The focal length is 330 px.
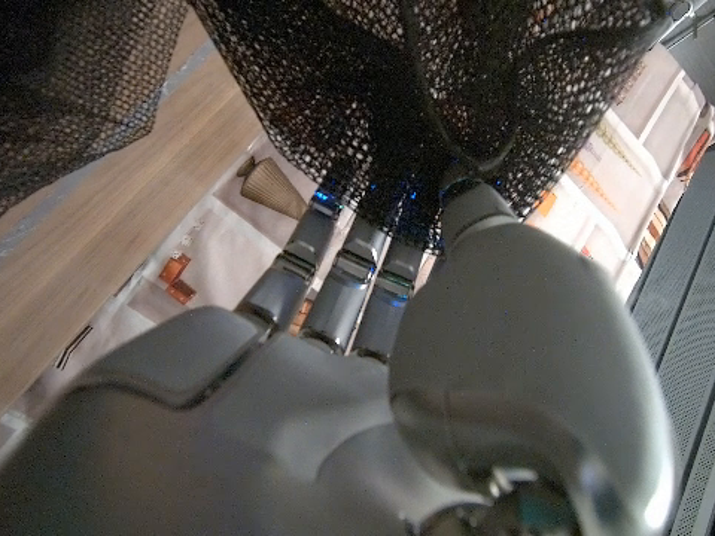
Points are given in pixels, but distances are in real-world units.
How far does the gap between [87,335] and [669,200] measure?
1.233 m

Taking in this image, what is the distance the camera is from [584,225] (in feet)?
2.357

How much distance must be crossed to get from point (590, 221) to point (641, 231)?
16.4 centimetres

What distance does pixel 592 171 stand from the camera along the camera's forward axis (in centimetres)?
72.8

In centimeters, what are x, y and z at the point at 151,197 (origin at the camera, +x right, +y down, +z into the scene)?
(-23.2, -7.3, 40.2)

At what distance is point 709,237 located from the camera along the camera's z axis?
4.476 feet

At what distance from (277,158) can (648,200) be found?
875 millimetres

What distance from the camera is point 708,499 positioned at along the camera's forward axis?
88.5 cm

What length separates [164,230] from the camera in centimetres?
50.1

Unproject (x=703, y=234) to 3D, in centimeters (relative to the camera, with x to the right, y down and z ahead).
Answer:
(159.2, -14.2, 139.0)

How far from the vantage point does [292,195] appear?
576mm

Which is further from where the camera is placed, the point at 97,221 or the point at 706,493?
the point at 706,493

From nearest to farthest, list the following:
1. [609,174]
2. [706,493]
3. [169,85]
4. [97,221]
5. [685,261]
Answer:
[169,85] → [97,221] → [609,174] → [706,493] → [685,261]

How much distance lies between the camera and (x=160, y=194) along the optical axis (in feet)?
1.360

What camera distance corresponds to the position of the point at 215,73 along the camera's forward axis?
34.6 centimetres

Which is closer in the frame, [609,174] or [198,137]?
[198,137]

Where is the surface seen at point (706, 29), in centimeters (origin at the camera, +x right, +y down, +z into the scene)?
(154.8, -97.7, 136.8)

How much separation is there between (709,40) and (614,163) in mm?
1374

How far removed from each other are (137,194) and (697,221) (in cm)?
215.3

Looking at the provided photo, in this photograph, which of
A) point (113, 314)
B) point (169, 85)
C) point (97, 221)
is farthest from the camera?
point (113, 314)

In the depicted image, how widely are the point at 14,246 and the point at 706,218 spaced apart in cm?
223.7

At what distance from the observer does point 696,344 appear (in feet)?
3.767
